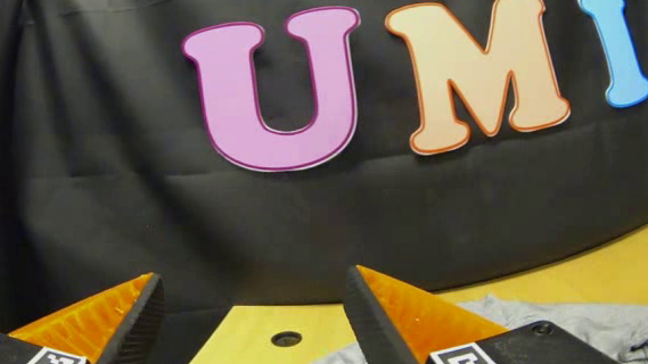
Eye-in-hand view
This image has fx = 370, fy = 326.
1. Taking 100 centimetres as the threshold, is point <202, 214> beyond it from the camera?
no
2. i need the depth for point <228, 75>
about 58.7 centimetres
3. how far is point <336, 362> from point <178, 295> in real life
about 37.7 centimetres
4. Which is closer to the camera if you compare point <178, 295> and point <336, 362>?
point <336, 362>
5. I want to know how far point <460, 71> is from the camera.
about 58.9 centimetres
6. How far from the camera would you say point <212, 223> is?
about 64.8 centimetres
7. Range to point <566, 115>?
about 60.0 centimetres
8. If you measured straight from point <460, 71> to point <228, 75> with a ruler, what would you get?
about 41.4 centimetres
